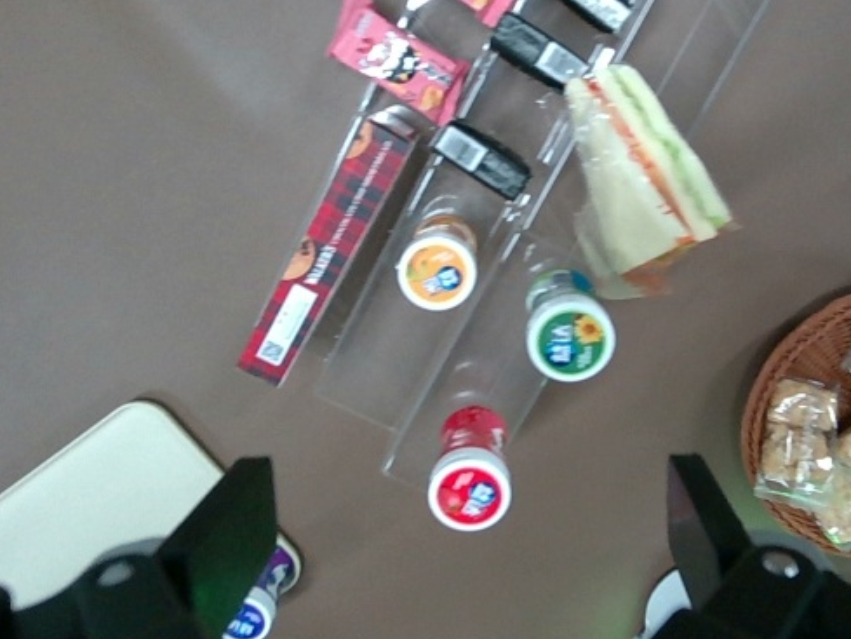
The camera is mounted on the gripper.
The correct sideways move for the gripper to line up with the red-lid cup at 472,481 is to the left.
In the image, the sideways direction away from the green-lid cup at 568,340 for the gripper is left.
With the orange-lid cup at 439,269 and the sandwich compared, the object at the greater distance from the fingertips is the orange-lid cup.
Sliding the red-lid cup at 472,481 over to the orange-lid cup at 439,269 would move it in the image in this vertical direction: up.
